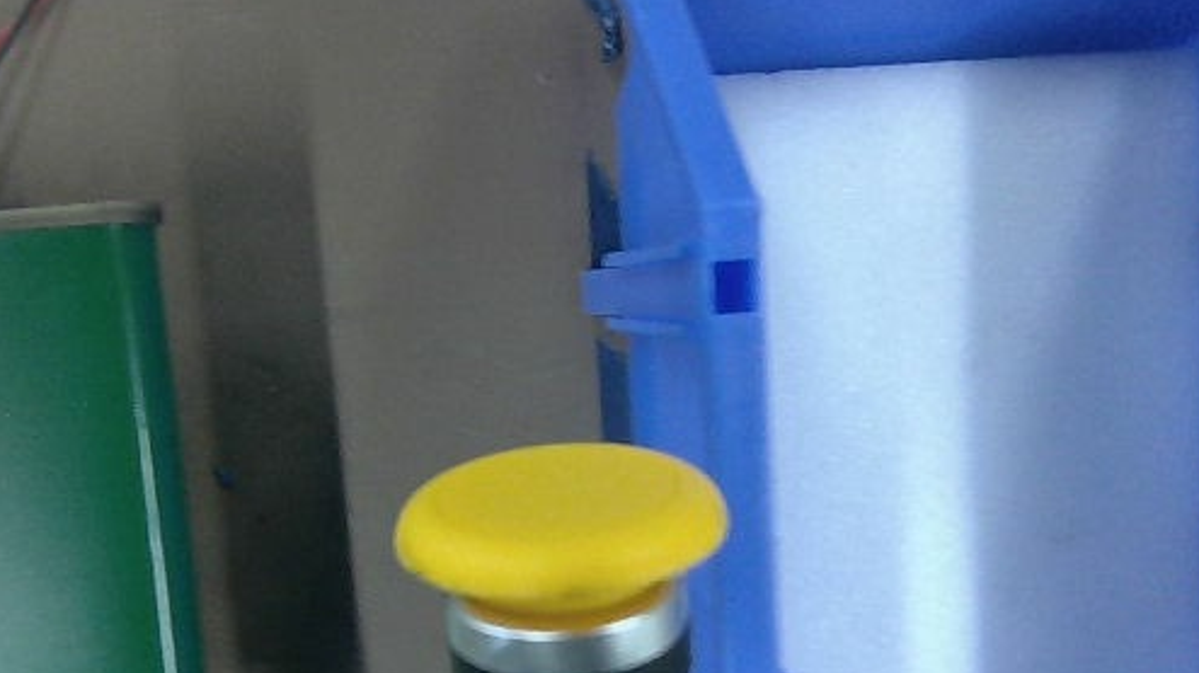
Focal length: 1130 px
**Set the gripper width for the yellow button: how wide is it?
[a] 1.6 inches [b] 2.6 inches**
a

